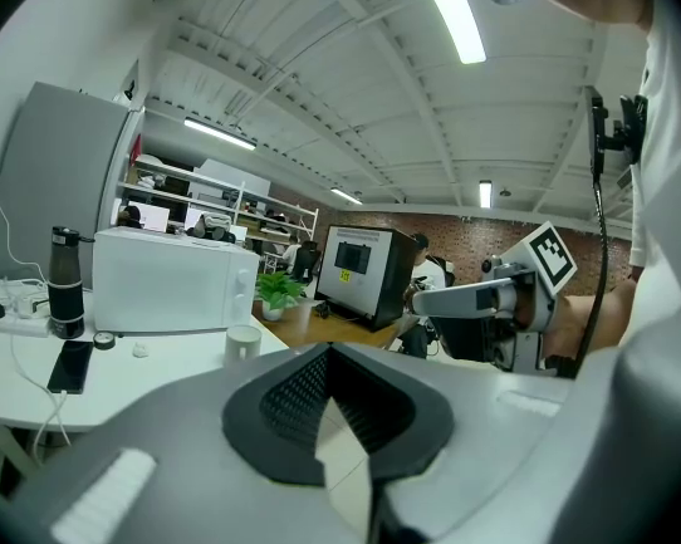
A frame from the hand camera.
**Question:** How far apart are point <372, 261> and point <479, 138> in real space, point to point?
a) 1.21 m
b) 5.75 m
c) 0.55 m
d) 2.63 m
**Answer:** d)

**Question:** depth of point <362, 211>
a) 5.37 m
b) 10.10 m
**Answer:** a)

**Question:** So which is further, point <479, 138> or point <447, 176>?
a) point <447, 176>
b) point <479, 138>
**Answer:** a)

